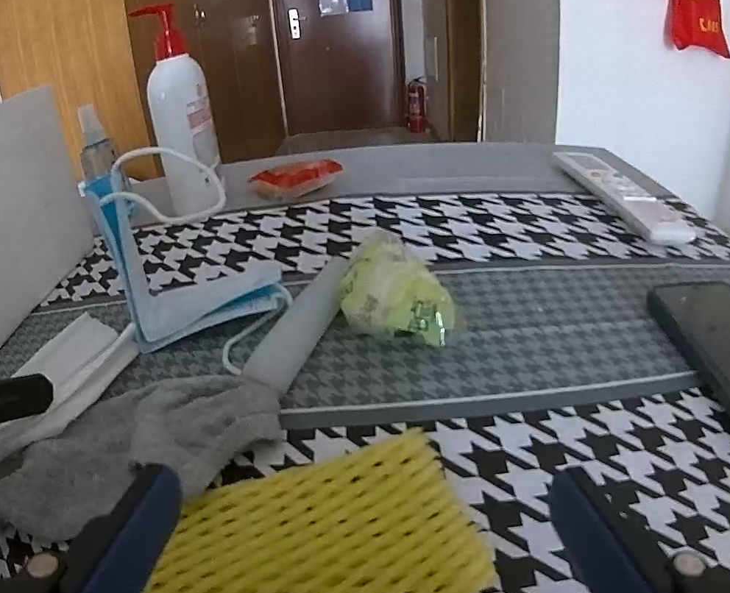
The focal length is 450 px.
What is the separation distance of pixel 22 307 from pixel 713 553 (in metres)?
0.428

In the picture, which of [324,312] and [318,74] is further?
[318,74]

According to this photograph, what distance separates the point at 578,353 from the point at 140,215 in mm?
406

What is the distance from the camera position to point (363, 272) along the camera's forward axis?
0.218 meters

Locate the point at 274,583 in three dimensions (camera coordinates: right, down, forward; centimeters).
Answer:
(-2.7, 8.5, 11.3)

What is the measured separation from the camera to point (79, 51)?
1089mm

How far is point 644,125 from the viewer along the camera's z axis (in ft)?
3.821

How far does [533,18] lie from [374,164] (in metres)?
1.199

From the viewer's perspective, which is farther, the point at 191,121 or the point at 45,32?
the point at 45,32

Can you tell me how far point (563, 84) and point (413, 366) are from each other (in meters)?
1.257

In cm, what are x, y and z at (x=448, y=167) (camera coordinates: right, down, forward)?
(8.3, -13.1, 43.7)

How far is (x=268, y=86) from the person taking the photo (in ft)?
10.163

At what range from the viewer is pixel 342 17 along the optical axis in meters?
3.160

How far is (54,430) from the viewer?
0.544 ft

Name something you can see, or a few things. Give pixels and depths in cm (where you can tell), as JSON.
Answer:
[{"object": "grey tube", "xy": [291, 332], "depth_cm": 21.3}, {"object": "yellow foam net", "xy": [305, 568]}, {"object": "pump bottle", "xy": [180, 126], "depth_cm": 33.2}, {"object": "small spray bottle", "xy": [96, 148], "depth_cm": 36.3}, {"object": "green wrapped packet", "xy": [401, 296], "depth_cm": 20.2}, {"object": "houndstooth cloth", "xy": [511, 428], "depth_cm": 17.0}]

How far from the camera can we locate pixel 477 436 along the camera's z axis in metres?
0.168

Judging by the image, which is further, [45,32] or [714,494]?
[45,32]

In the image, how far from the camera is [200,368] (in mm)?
214
